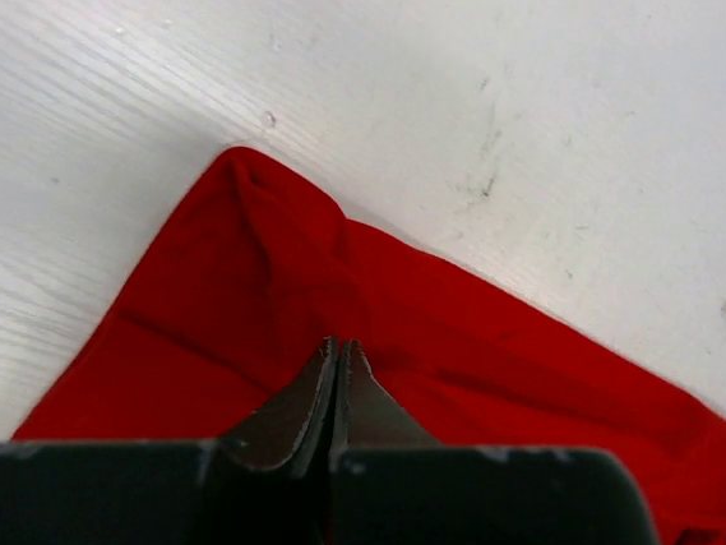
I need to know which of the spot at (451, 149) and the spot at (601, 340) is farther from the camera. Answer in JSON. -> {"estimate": "spot at (601, 340)"}
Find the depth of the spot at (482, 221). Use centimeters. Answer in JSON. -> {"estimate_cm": 22.0}
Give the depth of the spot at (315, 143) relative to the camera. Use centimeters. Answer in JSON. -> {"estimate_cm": 18.7}
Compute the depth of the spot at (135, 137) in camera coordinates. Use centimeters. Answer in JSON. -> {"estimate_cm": 16.5}
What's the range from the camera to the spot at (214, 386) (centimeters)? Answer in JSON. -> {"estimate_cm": 18.5}
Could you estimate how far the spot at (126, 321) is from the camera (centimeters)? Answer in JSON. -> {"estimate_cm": 17.3}
